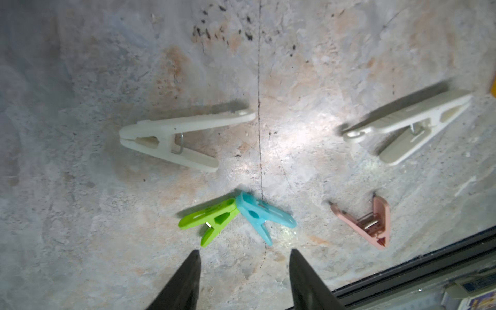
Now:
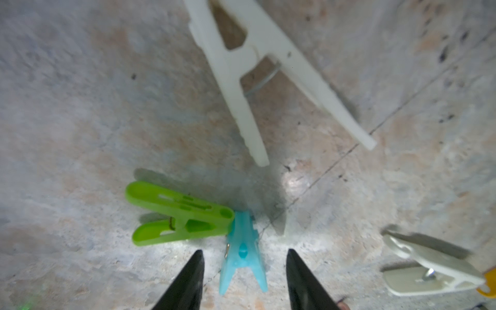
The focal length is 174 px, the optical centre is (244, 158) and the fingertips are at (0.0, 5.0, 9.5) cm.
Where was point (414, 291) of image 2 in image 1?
[408, 151]
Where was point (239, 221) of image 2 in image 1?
[238, 201]
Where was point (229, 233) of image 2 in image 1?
[239, 210]
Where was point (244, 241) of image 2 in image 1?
[249, 209]
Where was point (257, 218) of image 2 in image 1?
[252, 191]
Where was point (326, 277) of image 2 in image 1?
[339, 189]
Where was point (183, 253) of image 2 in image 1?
[235, 237]
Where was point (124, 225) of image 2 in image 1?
[196, 242]
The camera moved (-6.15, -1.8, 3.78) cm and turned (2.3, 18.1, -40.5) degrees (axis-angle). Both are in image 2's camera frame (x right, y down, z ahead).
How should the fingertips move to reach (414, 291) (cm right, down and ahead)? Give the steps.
Same point in image 1: (408, 151)
Lens distortion: small
With the camera's turn undone = (408, 151) rotated by (-2.3, -18.1, 40.5) degrees = (301, 231)
Shift in x = 301 - 414 = -113 px
Pixels from centre = 301 - 244 = 57 px
Depth = (focal length * move right - pixels from centre * move ahead) / shift = (174 * (-6.15) - 57 * 3.78) / (-113) = (-1070.1 - 215.46) / (-113) = -1285.56 / (-113) = 11.4 cm
Right of the camera ~ 11.2 cm
Down from the camera ~ 8.2 cm
Offset = (right, down, depth) - fingertips = (11.2, 8.2, 11.4) - (0.0, 5.0, 9.5) = (11.2, 3.2, 1.9) cm
If I closed now, would that point be between the fingertips? no
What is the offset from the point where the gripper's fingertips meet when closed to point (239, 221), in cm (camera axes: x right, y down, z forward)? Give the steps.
Same point in image 1: (238, 201)
Lens distortion: small
With the camera's turn undone = (238, 201) rotated by (-2.3, -18.1, 40.5) degrees = (152, 176)
Shift in x = 152 - 239 = -87 px
Pixels from centre = 152 - 244 = -92 px
Depth = (focal length * move right - pixels from centre * move ahead) / shift = (174 * (-6.15) - (-92) * 3.78) / (-87) = (-1070.1 - (-347.76)) / (-87) = -722.34 / (-87) = 8.3 cm
Right of the camera ~ -0.3 cm
Down from the camera ~ 2.8 cm
Offset = (right, down, depth) - fingertips = (-0.3, 2.8, 8.3) - (0.0, 5.0, 9.5) = (-0.3, -2.2, -1.2) cm
If I closed now, would that point be between the fingertips? no
